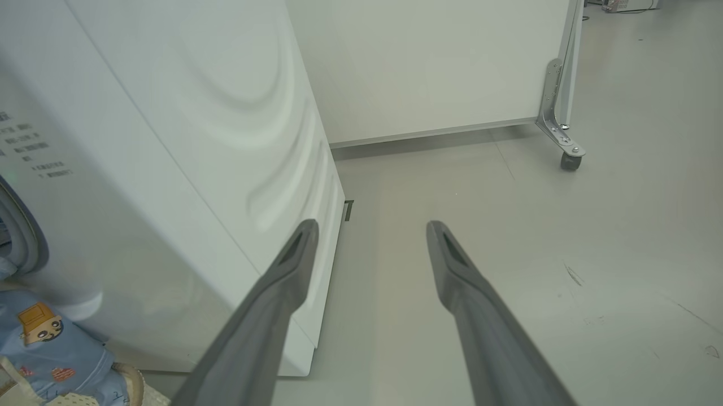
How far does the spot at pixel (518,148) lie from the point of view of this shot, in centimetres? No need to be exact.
~78 centimeters.

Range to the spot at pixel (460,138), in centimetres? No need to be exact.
~88 centimeters.

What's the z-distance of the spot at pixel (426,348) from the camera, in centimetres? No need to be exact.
~43 centimeters.

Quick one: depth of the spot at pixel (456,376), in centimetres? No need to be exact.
~39 centimeters.

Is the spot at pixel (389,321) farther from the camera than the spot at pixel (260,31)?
Yes.

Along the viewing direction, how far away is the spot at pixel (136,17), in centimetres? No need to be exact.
~19 centimeters.

